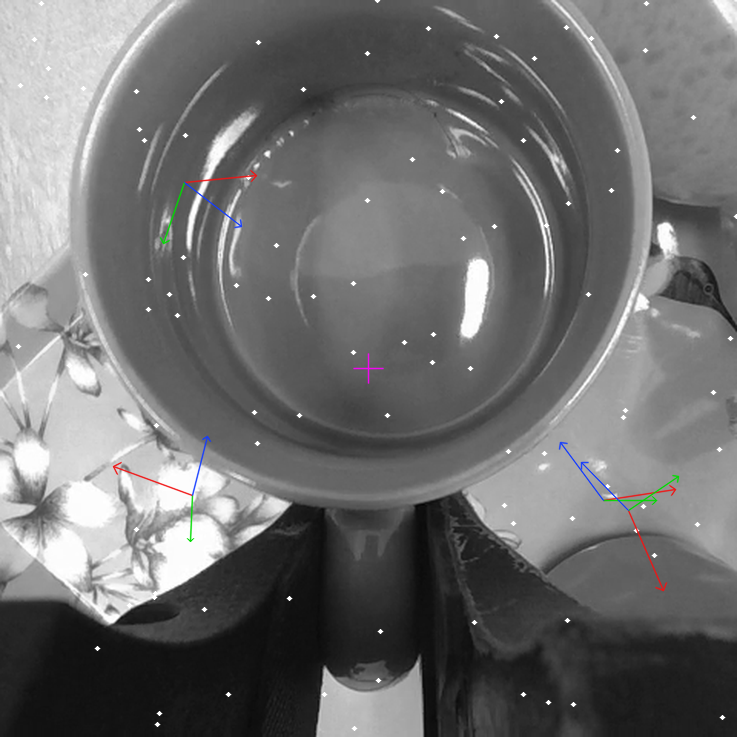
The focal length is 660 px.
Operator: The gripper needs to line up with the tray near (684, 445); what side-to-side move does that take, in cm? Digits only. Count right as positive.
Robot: +9.0
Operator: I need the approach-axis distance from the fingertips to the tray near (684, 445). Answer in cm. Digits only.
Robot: 4.2
